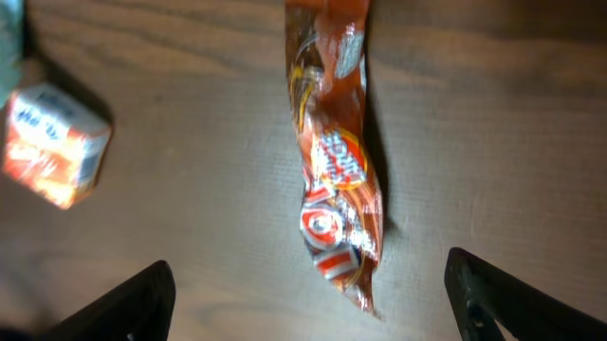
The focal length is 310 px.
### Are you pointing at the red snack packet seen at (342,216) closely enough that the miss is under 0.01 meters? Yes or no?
no

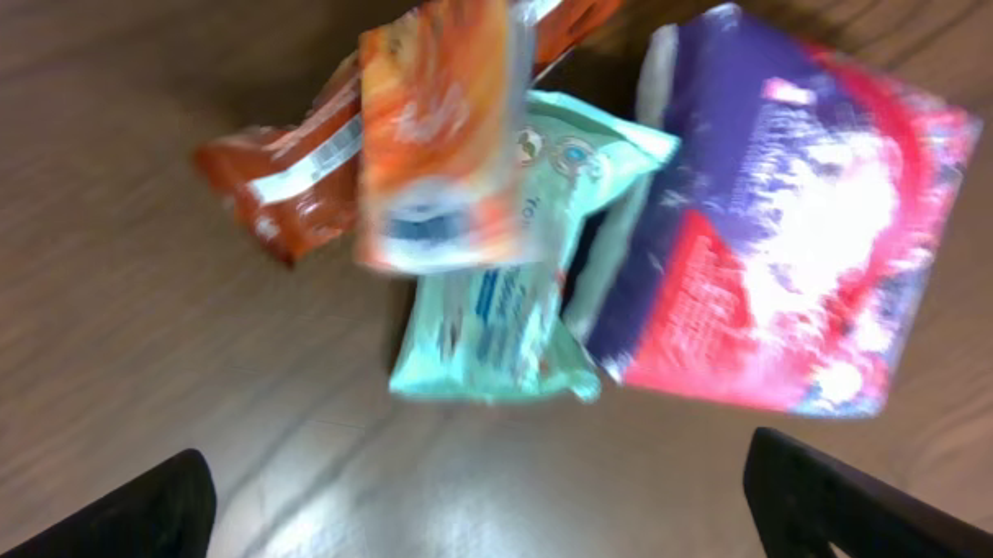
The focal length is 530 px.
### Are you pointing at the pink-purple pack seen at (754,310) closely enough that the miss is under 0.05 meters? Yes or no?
no

